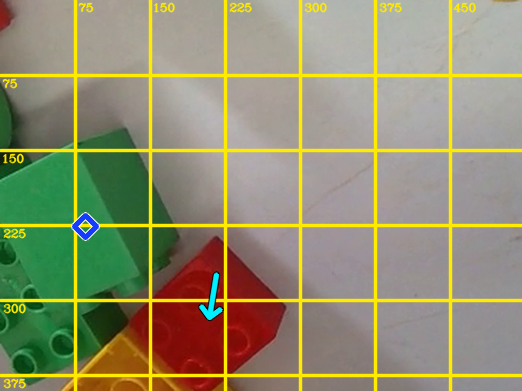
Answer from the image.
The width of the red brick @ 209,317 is 3.6 cm.
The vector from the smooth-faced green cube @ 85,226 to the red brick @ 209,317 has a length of 4.3 cm.
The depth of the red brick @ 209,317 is 15.9 cm.
